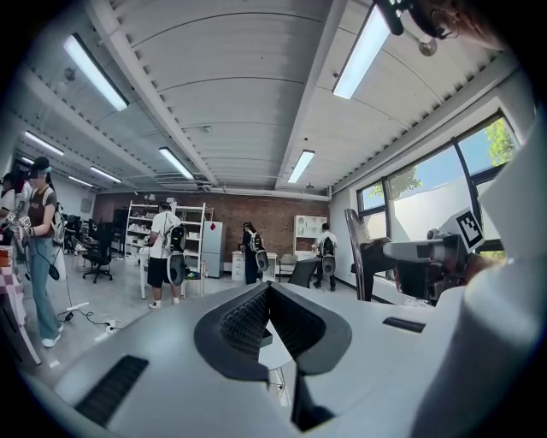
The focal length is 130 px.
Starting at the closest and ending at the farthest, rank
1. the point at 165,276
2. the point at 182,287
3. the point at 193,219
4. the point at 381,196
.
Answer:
the point at 165,276 → the point at 182,287 → the point at 381,196 → the point at 193,219

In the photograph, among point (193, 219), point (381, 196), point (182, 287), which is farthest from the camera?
point (193, 219)

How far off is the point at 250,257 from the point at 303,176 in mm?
2509

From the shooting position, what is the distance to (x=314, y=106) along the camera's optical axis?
1323mm

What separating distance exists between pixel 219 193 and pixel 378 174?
14.228 feet

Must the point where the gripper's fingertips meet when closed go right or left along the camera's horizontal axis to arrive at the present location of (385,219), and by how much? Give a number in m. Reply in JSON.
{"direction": "right", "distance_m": 2.455}

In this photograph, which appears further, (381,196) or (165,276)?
(381,196)

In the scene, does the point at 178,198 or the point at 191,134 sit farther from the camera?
the point at 178,198

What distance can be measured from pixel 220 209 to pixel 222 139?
226.8 cm

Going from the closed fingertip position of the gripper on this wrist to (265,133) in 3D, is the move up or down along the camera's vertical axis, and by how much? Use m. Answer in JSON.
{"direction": "up", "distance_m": 1.481}

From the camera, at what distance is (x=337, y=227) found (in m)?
3.66

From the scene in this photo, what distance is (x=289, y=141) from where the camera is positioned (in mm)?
1827

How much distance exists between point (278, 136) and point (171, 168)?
3.02 metres

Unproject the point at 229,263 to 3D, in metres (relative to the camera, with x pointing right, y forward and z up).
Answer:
(-1.230, 3.674, -1.327)

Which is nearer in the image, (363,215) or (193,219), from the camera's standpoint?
(363,215)

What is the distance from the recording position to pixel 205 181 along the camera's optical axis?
353.4cm

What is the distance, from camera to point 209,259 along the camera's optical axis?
120.86 inches

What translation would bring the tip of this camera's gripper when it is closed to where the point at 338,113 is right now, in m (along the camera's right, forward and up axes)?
(0.921, 1.245, 1.508)

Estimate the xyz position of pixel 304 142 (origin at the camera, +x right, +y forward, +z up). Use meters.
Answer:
(0.615, 2.071, 1.375)

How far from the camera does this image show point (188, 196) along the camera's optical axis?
3825 mm

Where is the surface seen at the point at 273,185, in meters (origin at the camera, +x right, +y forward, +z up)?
(0.087, 4.108, 1.103)

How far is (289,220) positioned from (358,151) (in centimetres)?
264.4

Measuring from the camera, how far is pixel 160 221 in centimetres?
139.6

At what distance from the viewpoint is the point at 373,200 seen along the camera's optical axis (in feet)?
8.80

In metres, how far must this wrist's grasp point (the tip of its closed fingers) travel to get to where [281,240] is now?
3.88

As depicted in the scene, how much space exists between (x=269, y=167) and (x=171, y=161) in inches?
84.76

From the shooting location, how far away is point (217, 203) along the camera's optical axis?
3.90 m
